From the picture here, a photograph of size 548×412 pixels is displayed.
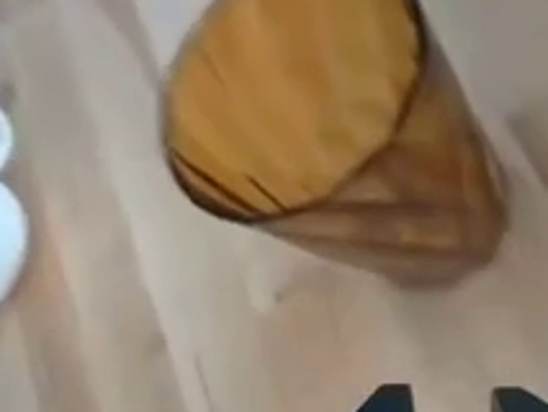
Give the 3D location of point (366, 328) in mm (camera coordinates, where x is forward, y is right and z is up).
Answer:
(334, 38, -49)

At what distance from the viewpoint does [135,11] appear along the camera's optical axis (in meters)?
0.485

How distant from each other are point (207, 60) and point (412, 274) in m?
0.105

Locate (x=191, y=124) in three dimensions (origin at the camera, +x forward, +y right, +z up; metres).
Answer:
(0.272, -0.024, 0.025)

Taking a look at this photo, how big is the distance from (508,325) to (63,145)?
0.902 feet

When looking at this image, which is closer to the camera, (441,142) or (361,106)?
(441,142)

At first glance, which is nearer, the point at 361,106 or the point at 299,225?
the point at 299,225

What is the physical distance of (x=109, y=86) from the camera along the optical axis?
1.556 ft

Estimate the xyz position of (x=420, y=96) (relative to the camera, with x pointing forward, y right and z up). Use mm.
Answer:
(223, 39, 29)

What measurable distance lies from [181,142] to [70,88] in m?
0.243

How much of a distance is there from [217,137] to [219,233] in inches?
4.64

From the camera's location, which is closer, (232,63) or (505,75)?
(232,63)

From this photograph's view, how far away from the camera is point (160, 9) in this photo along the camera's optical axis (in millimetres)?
475

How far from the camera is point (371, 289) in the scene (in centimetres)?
33.9

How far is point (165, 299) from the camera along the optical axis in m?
0.398

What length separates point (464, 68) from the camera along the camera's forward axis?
13.93 inches

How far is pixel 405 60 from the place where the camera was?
0.288 meters

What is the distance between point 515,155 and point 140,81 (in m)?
0.217

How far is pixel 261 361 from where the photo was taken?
356mm

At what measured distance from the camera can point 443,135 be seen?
0.242 m

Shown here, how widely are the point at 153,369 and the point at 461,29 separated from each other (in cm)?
20.3

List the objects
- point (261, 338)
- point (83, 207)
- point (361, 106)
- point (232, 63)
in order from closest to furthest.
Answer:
point (232, 63), point (361, 106), point (261, 338), point (83, 207)

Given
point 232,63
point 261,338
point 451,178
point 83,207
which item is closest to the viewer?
point 451,178
